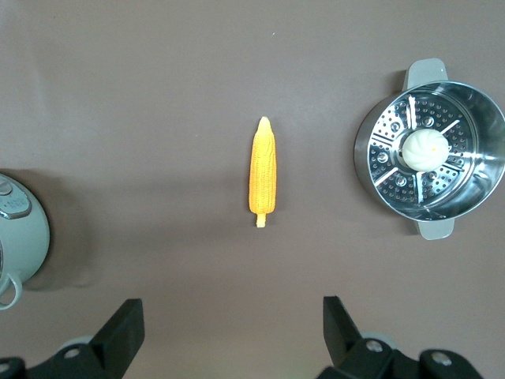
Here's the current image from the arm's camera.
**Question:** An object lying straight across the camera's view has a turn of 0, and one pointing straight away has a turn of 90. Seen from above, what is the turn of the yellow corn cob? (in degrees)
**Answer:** 89

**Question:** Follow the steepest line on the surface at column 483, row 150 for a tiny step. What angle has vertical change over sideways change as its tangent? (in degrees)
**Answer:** 65

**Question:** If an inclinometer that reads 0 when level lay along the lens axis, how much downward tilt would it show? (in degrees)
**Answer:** 80

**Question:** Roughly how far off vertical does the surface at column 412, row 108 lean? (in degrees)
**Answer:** 88

